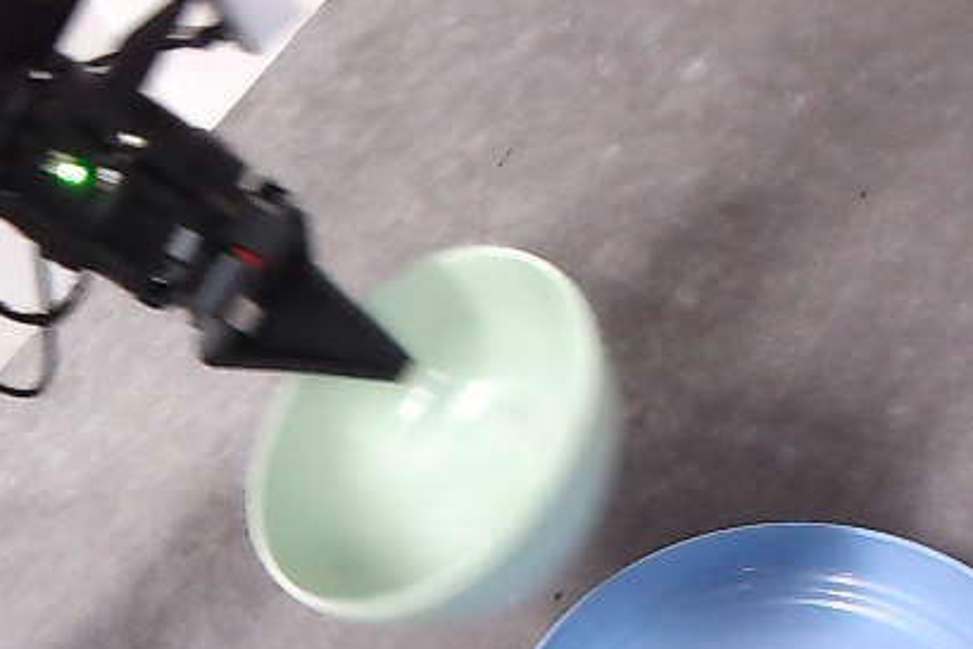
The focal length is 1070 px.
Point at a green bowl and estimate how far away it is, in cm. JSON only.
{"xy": [436, 493], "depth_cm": 42.2}
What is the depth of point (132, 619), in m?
0.582
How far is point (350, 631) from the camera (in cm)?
49.7
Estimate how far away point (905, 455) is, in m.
0.411
